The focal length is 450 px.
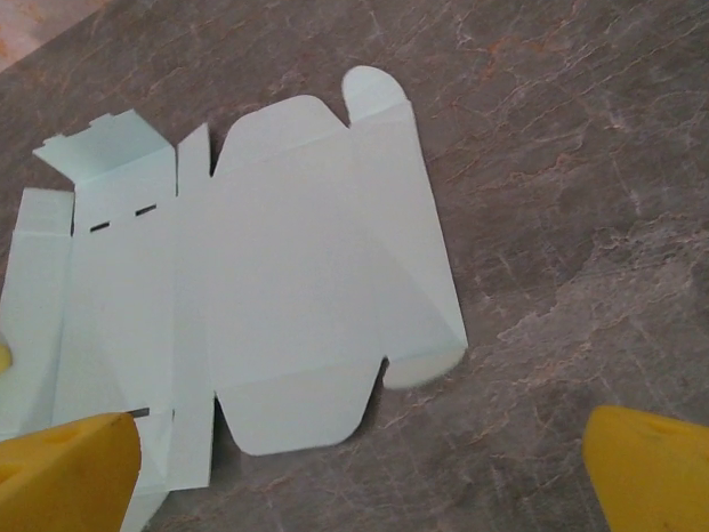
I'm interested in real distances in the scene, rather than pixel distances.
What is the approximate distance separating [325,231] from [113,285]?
175 millimetres

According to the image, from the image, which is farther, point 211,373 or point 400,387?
point 211,373

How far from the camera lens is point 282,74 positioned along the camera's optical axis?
31.5 centimetres

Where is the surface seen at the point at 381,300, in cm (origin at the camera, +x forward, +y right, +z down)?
(23.3, 1.4, 1.8)

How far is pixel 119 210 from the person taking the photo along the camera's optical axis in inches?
13.66

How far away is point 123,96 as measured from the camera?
392 millimetres

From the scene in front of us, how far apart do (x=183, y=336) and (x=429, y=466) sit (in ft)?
0.559

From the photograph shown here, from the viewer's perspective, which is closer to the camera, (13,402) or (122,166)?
(13,402)

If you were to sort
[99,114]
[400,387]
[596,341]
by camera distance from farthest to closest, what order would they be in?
[99,114] > [400,387] > [596,341]

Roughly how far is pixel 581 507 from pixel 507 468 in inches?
1.16

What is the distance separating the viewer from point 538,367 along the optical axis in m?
0.194

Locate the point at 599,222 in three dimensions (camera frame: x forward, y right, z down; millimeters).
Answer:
(200, 111, -20)

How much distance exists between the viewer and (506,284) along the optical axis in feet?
0.687

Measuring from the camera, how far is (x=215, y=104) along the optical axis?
33.7 centimetres

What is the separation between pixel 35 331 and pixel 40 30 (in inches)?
13.74

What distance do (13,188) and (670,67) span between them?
1.722 ft

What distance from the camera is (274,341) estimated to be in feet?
0.831

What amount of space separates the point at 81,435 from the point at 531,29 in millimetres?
273

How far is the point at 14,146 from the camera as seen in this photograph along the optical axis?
1.473ft

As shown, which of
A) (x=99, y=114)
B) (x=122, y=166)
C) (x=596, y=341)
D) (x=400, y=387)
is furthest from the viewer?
(x=99, y=114)

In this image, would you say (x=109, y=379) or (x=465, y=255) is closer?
(x=465, y=255)

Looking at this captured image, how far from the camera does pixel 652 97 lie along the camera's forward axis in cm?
20.6

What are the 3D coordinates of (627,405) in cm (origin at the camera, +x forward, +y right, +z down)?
(17.6, 10.9, 5.6)
